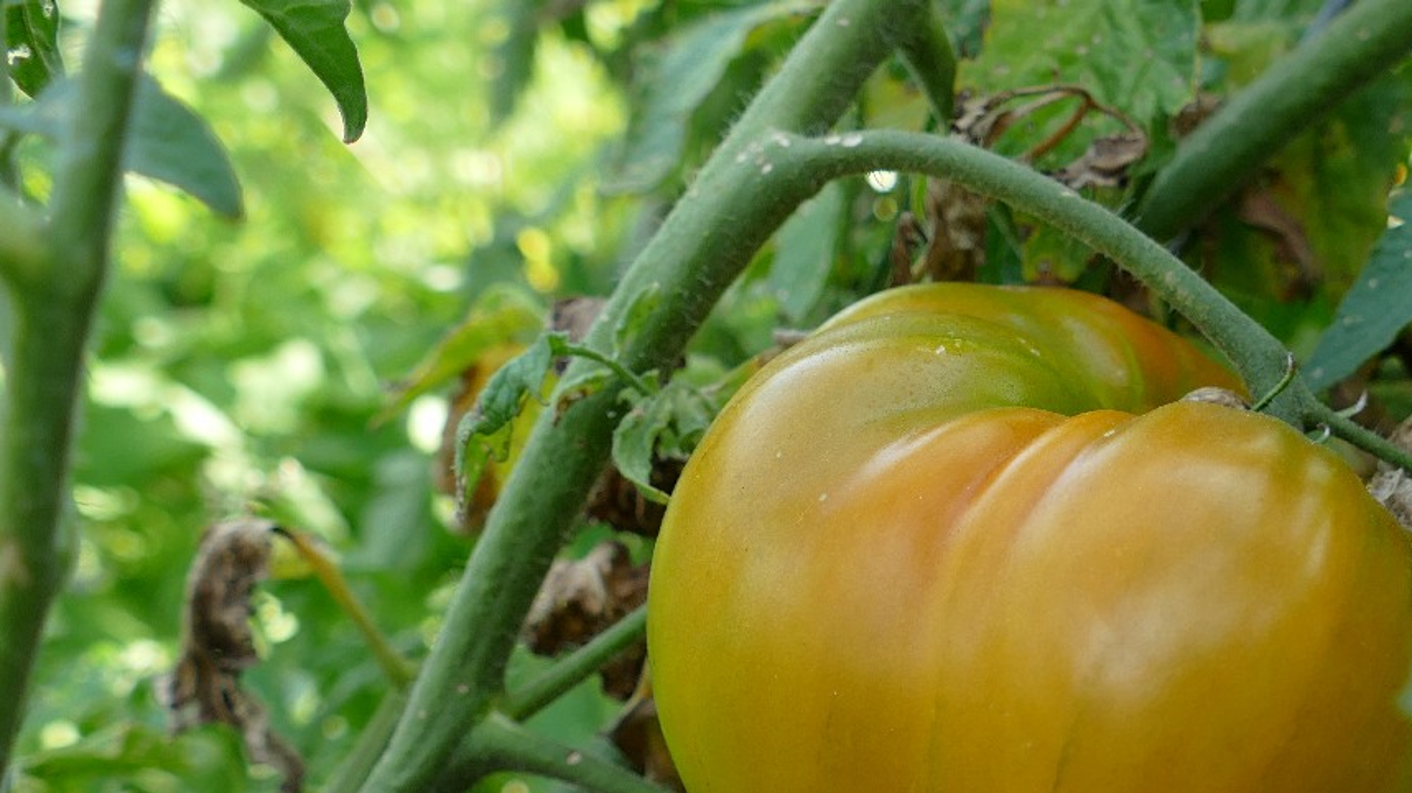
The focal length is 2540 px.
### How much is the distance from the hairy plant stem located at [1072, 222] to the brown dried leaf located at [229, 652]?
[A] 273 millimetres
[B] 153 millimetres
[B]

